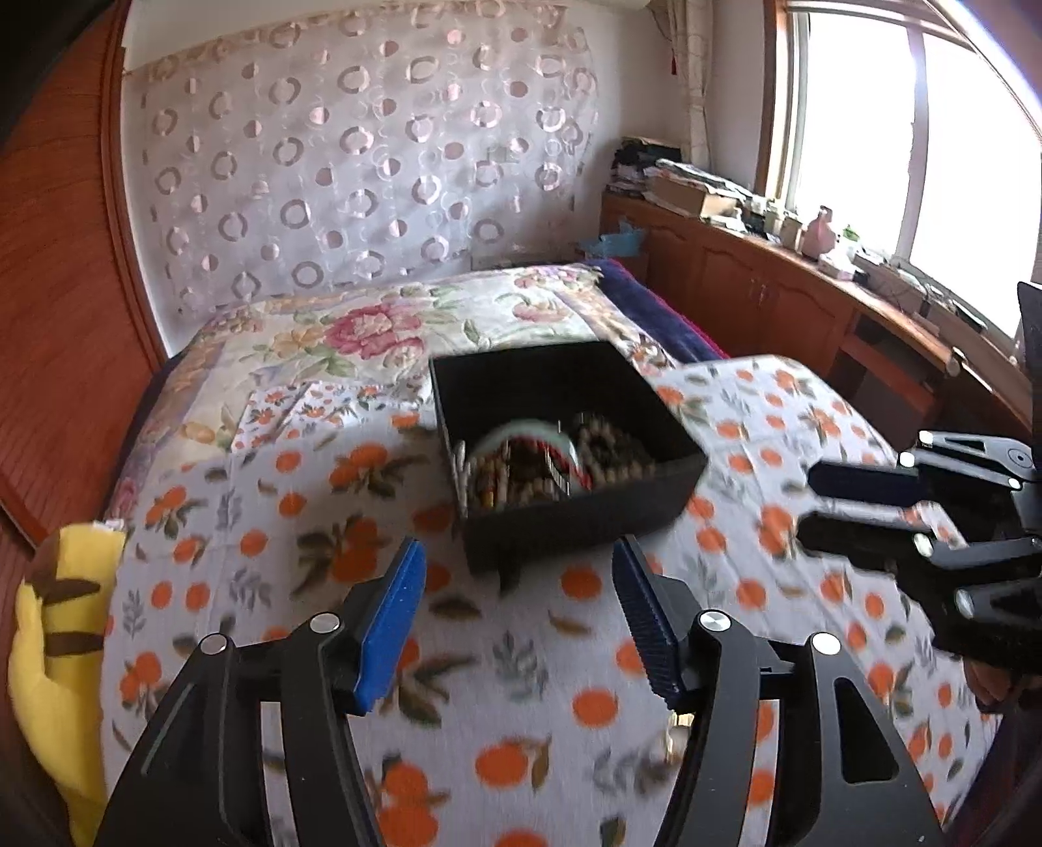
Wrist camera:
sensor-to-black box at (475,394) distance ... 10.5 in
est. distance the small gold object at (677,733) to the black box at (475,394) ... 9.2 in
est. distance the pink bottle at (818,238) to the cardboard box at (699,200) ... 21.3 in
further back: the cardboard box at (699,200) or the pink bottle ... the cardboard box
